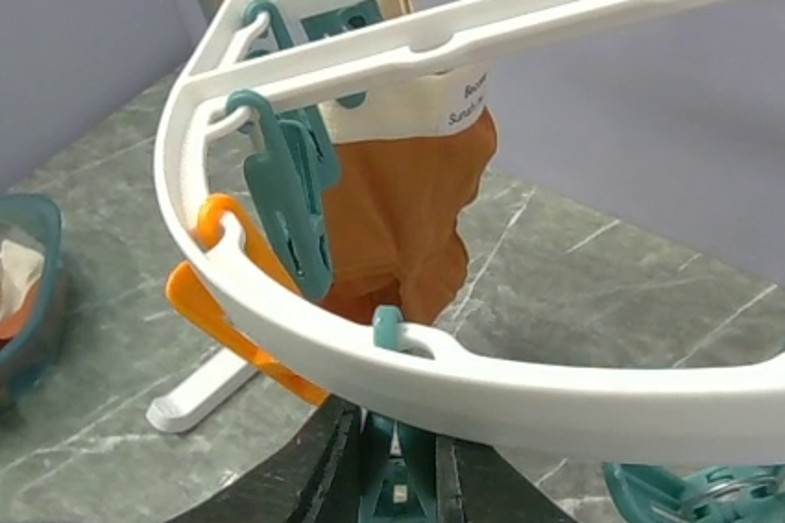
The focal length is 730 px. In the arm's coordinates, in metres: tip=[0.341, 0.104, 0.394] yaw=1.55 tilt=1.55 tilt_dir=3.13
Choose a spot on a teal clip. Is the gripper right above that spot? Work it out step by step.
Teal clip: pixel (405, 474)
Where the gripper would land: (399, 401)
Error right in the image ≈ 0.002 m
Error up in the image ≈ -0.019 m
Image right, in the arm's axes = (cos(yaw), sin(yaw)) = (cos(1.55), sin(1.55)) = (0.021, 1.000)
Image up, in the arm's axes = (-sin(yaw), cos(yaw)) = (-1.000, 0.021)
Move = error right × image right + error up × image up = 0.002 × (0.021, 1.000) + (-0.019) × (-1.000, 0.021) = (0.019, 0.002) m
Goal = tip + move = (0.341, 0.104) + (0.019, 0.002) = (0.360, 0.106) m
Length of the move = √(0.019² + 0.002²) = 0.019 m
Lined up (within 0.02 m)? 0.019 < 0.02, so yes
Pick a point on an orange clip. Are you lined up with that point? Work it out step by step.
Orange clip: pixel (187, 292)
Where the gripper would land: (399, 401)
Error right in the image ≈ -0.049 m
Error up in the image ≈ 0.027 m
Image right, in the arm's axes = (cos(yaw), sin(yaw)) = (cos(1.55), sin(1.55)) = (0.021, 1.000)
Image up, in the arm's axes = (-sin(yaw), cos(yaw)) = (-1.000, 0.021)
Move = error right × image right + error up × image up = -0.049 × (0.021, 1.000) + 0.027 × (-1.000, 0.021) = (-0.028, -0.048) m
Goal = tip + move = (0.341, 0.104) + (-0.028, -0.048) = (0.313, 0.056) m
Length of the move = √((-0.028)² + (-0.048)²) = 0.056 m
Lined up (within 0.02 m)? 0.056 ≥ 0.02, so no
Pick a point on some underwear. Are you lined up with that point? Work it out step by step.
Underwear: pixel (405, 222)
Where the gripper would land: (399, 401)
Error right in the image ≈ -0.011 m
Error up in the image ≈ 0.114 m
Image right, in the arm's axes = (cos(yaw), sin(yaw)) = (cos(1.55), sin(1.55)) = (0.021, 1.000)
Image up, in the arm's axes = (-sin(yaw), cos(yaw)) = (-1.000, 0.021)
Move = error right × image right + error up × image up = -0.011 × (0.021, 1.000) + 0.114 × (-1.000, 0.021) = (-0.114, -0.009) m
Goal = tip + move = (0.341, 0.104) + (-0.114, -0.009) = (0.227, 0.095) m
Length of the move = √((-0.114)² + (-0.009)²) = 0.114 m
Lined up (within 0.02 m)? 0.114 ≥ 0.02, so no
